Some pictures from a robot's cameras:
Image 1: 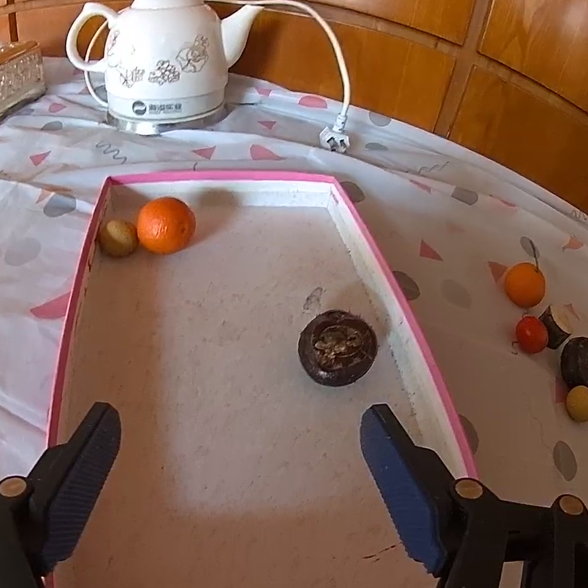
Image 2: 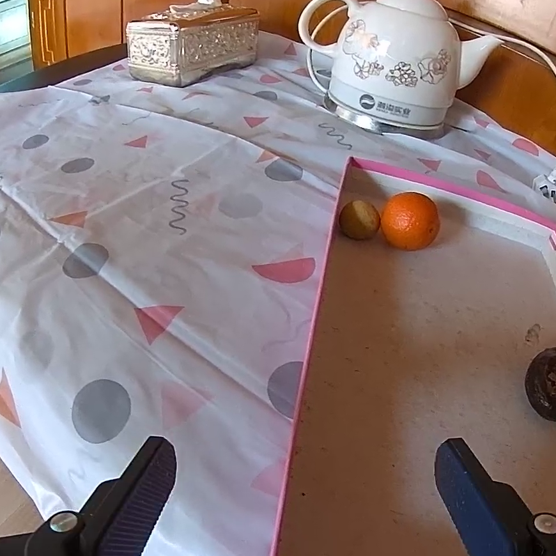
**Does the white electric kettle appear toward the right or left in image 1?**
left

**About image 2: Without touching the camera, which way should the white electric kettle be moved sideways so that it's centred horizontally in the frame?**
left

